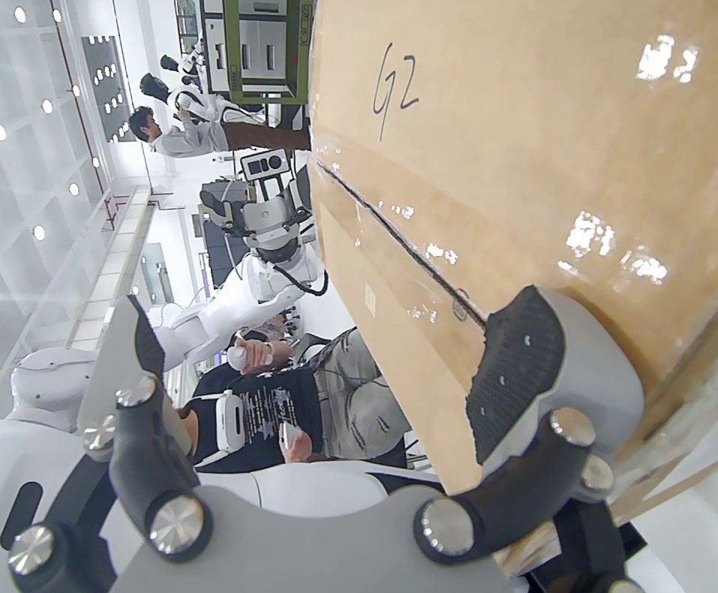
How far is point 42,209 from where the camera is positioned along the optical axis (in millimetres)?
4548

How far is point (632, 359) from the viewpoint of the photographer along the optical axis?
81 millimetres

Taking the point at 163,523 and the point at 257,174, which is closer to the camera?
the point at 163,523

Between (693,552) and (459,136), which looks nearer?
(459,136)

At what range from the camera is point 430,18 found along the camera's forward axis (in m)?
0.126

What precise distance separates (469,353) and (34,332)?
5940mm

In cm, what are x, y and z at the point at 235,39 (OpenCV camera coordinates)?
(-56.5, -116.6, 150.0)

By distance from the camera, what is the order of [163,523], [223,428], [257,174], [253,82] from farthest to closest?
[253,82] > [223,428] > [257,174] > [163,523]

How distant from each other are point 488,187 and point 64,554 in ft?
0.448

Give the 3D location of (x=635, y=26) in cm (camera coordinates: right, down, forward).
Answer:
(5.4, -5.2, 6.6)

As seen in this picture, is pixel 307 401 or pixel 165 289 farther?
pixel 165 289

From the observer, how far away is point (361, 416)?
3.430 feet

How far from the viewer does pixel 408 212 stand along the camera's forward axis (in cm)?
16.9

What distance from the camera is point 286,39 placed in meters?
1.704

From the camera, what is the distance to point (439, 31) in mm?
122

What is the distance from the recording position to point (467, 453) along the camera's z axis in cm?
16.3

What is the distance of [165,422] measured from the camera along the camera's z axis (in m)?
0.078

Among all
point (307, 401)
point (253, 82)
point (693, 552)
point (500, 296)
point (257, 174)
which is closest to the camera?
point (500, 296)

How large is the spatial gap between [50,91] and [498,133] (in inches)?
290.79

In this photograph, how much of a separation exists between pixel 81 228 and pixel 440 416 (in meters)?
6.890

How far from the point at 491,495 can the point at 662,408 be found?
53 millimetres

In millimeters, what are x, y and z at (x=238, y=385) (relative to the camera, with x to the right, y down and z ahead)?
(-365, 267, 1047)

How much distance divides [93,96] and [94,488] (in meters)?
7.679
